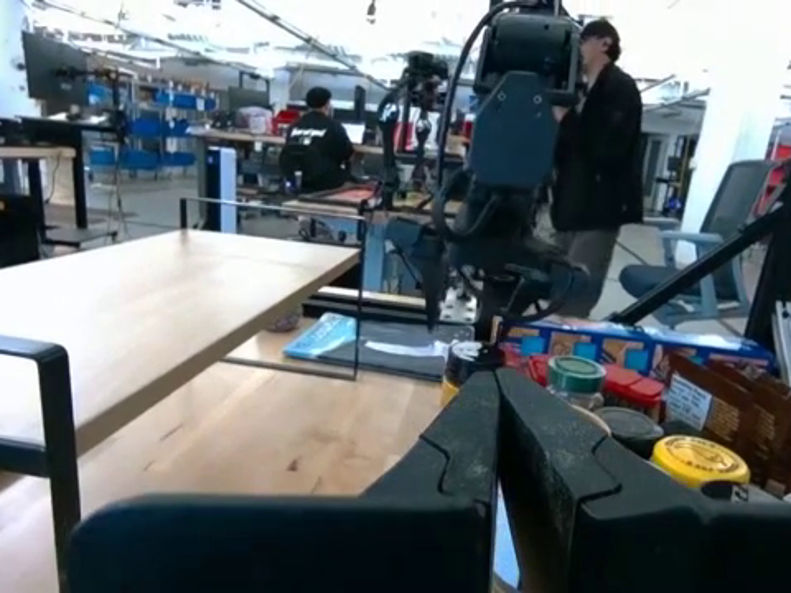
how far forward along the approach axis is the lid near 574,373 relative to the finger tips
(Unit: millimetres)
About 258 millimetres, forward only.
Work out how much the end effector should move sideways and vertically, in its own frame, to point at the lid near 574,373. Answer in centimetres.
Go 8.8 centimetres to the right and 13.0 centimetres down.
